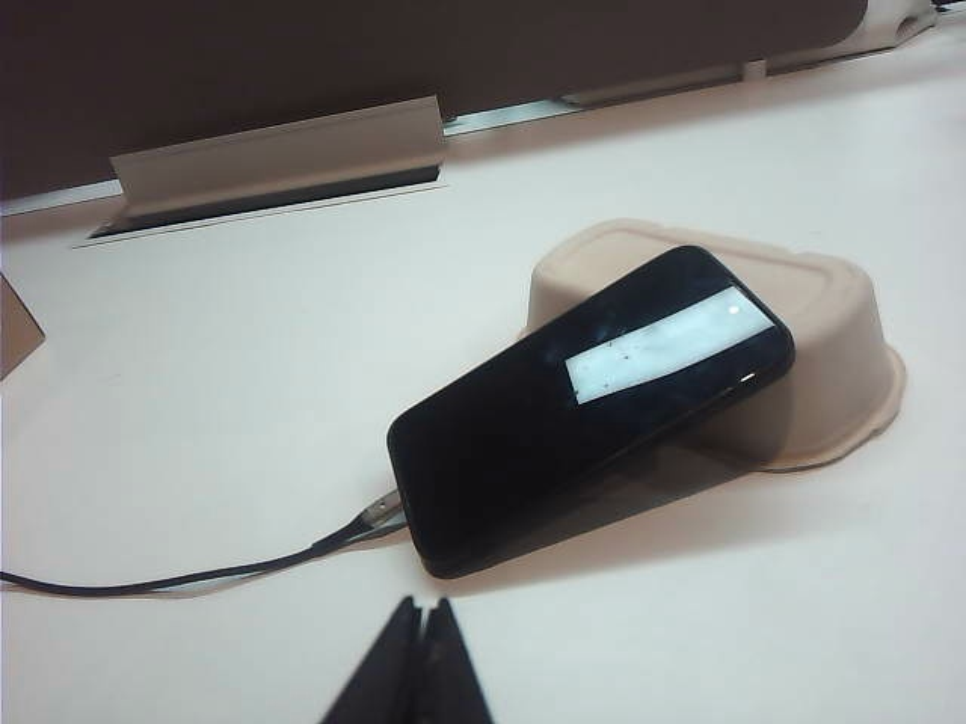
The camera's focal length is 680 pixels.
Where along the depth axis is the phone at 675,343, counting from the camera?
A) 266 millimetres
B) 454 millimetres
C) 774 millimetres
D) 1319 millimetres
A) 266 millimetres
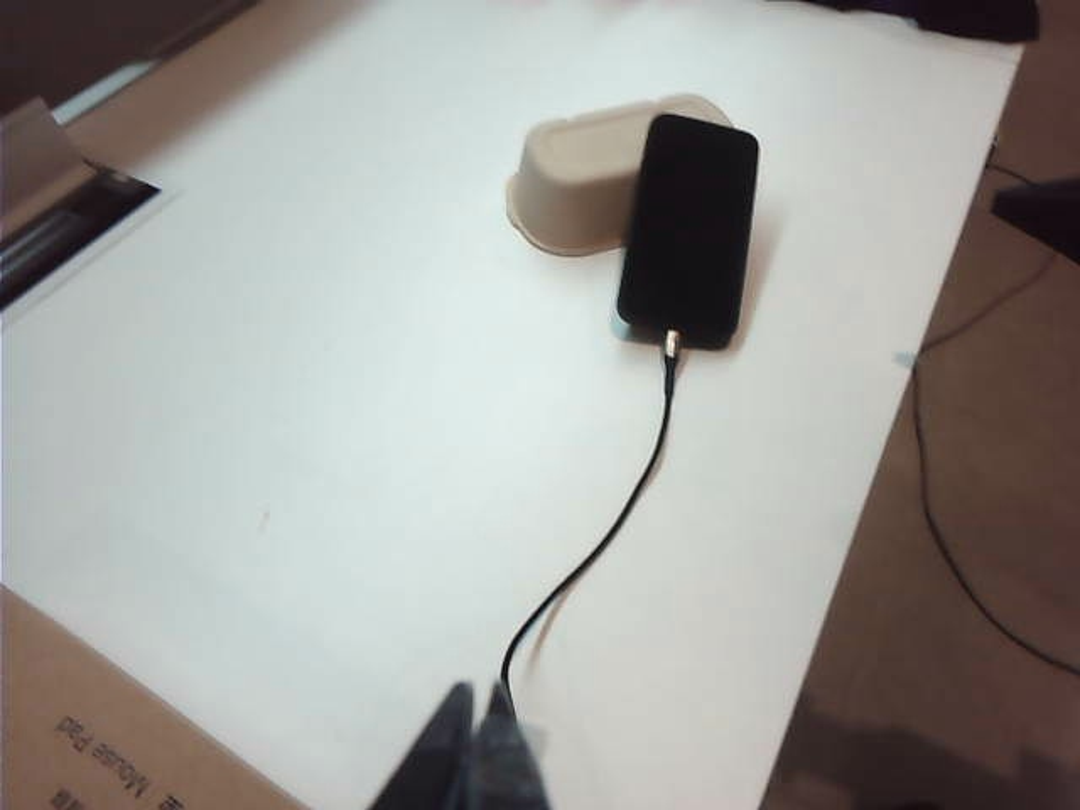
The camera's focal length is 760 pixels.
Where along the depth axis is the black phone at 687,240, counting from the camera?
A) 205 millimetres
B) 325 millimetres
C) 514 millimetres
C) 514 millimetres
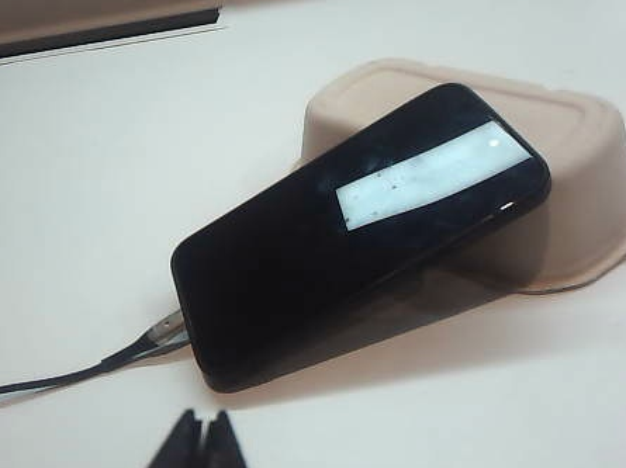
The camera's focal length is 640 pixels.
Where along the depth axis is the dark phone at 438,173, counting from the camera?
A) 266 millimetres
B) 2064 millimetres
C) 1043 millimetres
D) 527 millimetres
A) 266 millimetres
